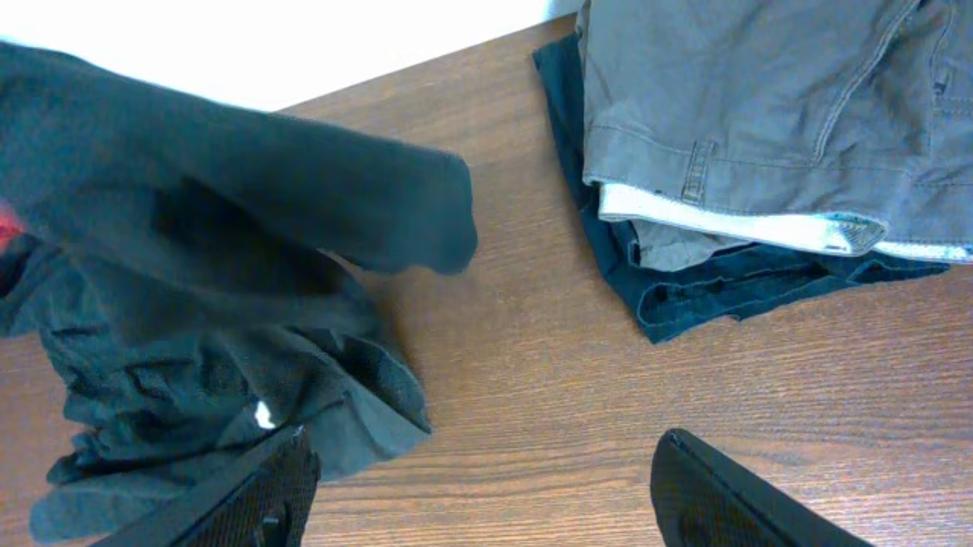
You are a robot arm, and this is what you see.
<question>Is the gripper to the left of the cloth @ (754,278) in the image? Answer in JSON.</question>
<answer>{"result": true}</answer>
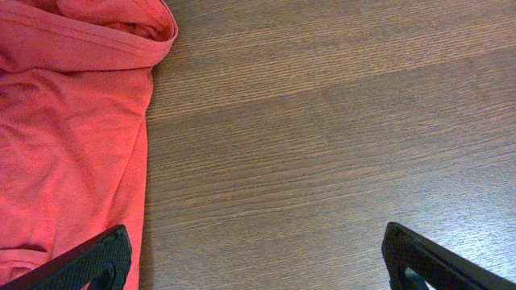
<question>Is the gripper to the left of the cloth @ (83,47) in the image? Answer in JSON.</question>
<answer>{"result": false}</answer>
